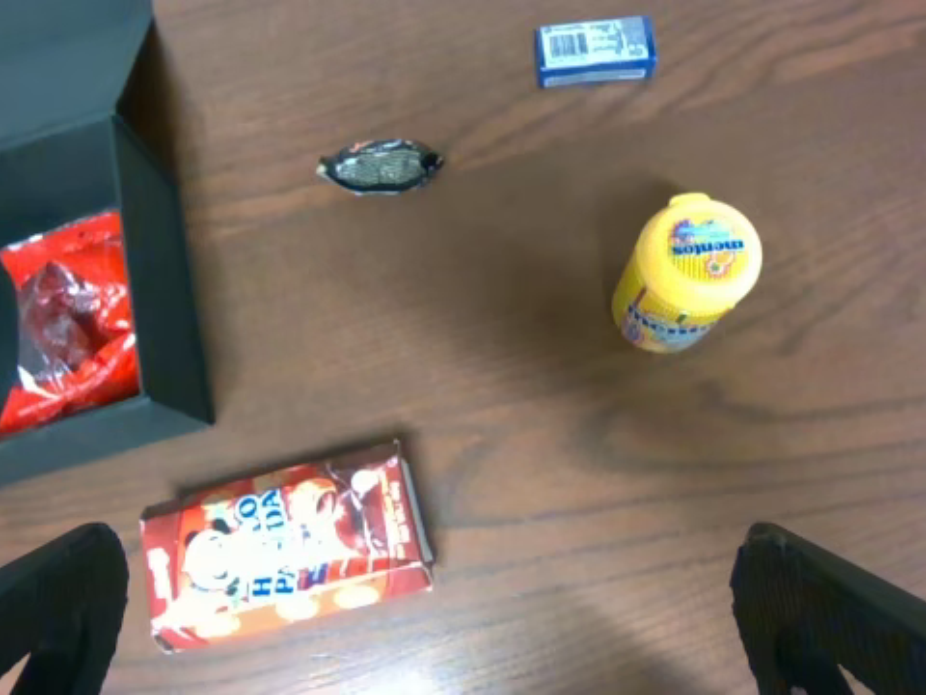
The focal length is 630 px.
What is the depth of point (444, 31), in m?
0.462
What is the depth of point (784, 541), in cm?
8.7
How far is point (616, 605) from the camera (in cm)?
33.2
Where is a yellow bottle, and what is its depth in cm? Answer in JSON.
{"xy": [695, 261], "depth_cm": 29.0}
